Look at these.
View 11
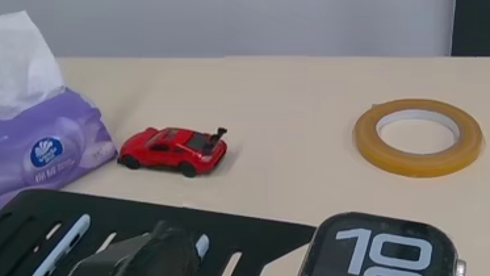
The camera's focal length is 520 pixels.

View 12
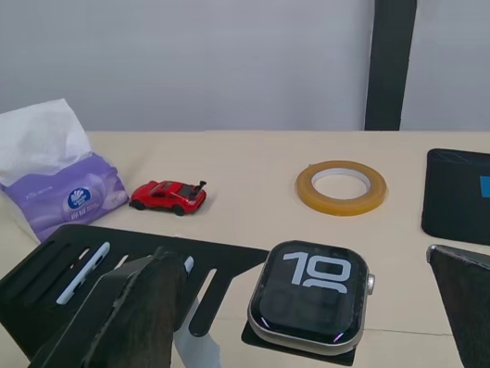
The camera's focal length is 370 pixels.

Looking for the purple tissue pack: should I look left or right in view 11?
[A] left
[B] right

A

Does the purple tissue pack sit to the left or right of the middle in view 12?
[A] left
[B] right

A

